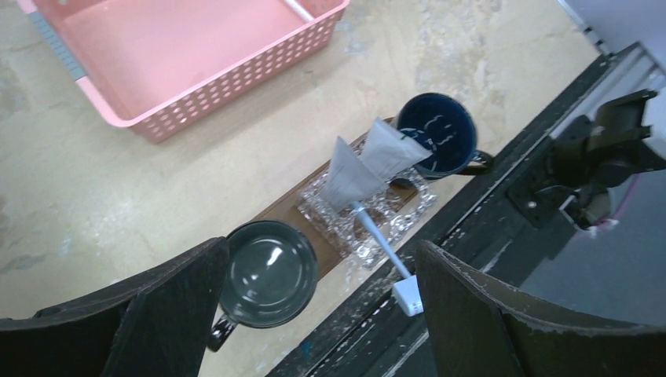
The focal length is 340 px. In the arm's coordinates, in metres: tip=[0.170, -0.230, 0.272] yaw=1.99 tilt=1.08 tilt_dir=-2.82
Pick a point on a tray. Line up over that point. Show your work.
Tray: pixel (162, 58)
Where the gripper would land: (292, 259)
Gap right in the picture ≈ -0.168 m
Gap up in the picture ≈ 0.244 m
Picture right, in the arm's axes = (cos(yaw), sin(yaw)) = (cos(1.99), sin(1.99)) = (-0.407, 0.913)
Picture up, in the arm's axes = (-sin(yaw), cos(yaw)) = (-0.913, -0.407)
Move = gap right × picture right + gap up × picture up = -0.168 × (-0.407, 0.913) + 0.244 × (-0.913, -0.407) = (-0.154, -0.253) m
New position = tip + move = (0.170, -0.230) + (-0.154, -0.253) = (0.016, -0.483) m
Length of the move = √((-0.154)² + (-0.253)²) = 0.296 m
Lined up before the move (within 0.02 m)? 0.296 ≥ 0.02, so no
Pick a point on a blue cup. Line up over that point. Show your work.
Blue cup: pixel (433, 119)
Where the gripper would land: (292, 259)
Gap right in the picture ≈ 0.153 m
Gap up in the picture ≈ 0.159 m
Picture right, in the arm's axes = (cos(yaw), sin(yaw)) = (cos(1.99), sin(1.99)) = (-0.407, 0.913)
Picture up, in the arm's axes = (-sin(yaw), cos(yaw)) = (-0.913, -0.407)
Move = gap right × picture right + gap up × picture up = 0.153 × (-0.407, 0.913) + 0.159 × (-0.913, -0.407) = (-0.207, 0.075) m
New position = tip + move = (0.170, -0.230) + (-0.207, 0.075) = (-0.037, -0.155) m
Length of the move = √((-0.207)² + 0.075²) = 0.220 m
Lined up before the move (within 0.02 m)? 0.220 ≥ 0.02, so no
